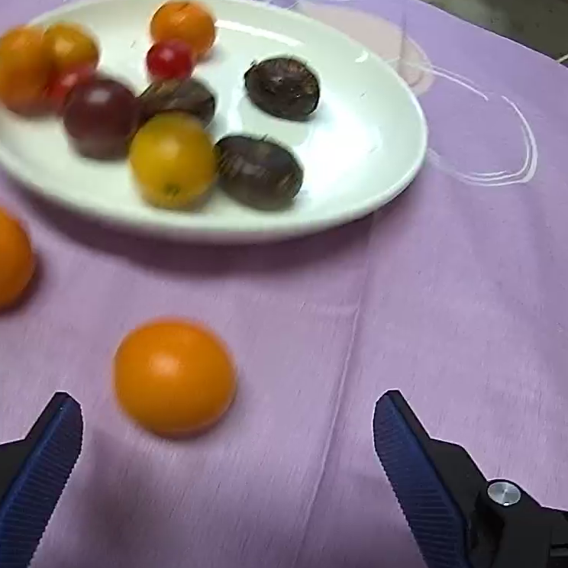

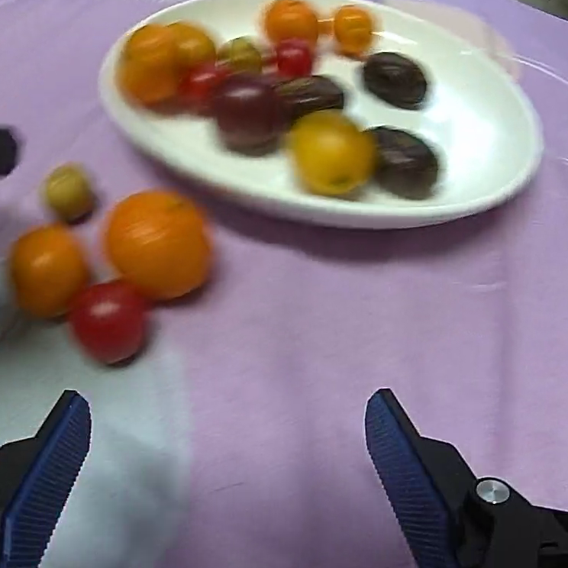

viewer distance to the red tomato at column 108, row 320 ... 15.6 centimetres
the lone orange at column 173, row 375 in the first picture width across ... 3.9 centimetres
